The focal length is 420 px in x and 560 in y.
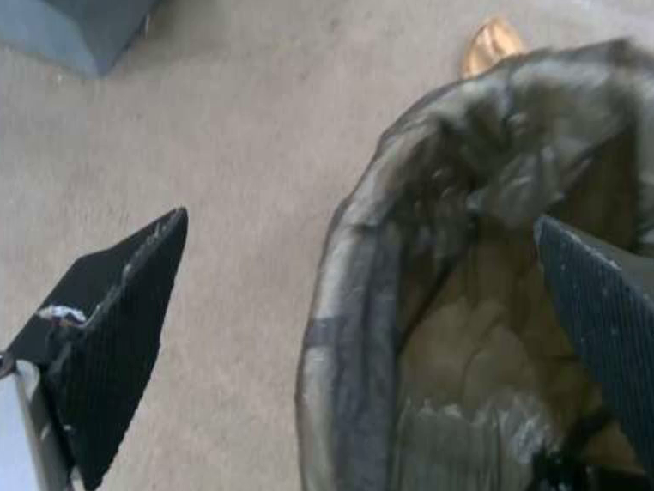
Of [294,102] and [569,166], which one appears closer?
[569,166]

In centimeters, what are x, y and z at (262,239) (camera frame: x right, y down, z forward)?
(-7.2, -0.5, 47.5)

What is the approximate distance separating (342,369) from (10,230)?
1.632ft

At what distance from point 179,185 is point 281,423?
246 mm

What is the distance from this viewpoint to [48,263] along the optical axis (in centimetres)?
46.1

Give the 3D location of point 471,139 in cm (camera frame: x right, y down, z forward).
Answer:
(7.3, -4.0, 21.5)

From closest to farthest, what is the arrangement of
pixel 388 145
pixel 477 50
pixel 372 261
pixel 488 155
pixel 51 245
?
1. pixel 372 261
2. pixel 388 145
3. pixel 488 155
4. pixel 51 245
5. pixel 477 50

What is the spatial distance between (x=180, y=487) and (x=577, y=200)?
0.350m

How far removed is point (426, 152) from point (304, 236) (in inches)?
11.40

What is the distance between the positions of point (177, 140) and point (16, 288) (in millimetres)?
215

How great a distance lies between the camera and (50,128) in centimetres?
53.9

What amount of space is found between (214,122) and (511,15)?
0.433 meters

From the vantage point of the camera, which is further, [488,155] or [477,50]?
[477,50]

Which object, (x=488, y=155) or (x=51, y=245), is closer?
(x=488, y=155)

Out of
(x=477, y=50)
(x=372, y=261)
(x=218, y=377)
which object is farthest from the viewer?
(x=477, y=50)

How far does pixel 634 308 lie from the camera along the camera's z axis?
0.286 ft

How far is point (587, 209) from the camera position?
24.4 centimetres

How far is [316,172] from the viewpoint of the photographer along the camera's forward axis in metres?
0.515

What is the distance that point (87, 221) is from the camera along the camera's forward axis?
48.6cm

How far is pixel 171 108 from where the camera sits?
0.549 meters

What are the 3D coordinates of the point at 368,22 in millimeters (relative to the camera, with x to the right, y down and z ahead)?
(61, -241, 605)

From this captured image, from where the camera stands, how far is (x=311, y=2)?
0.624 meters

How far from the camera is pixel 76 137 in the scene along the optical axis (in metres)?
0.535
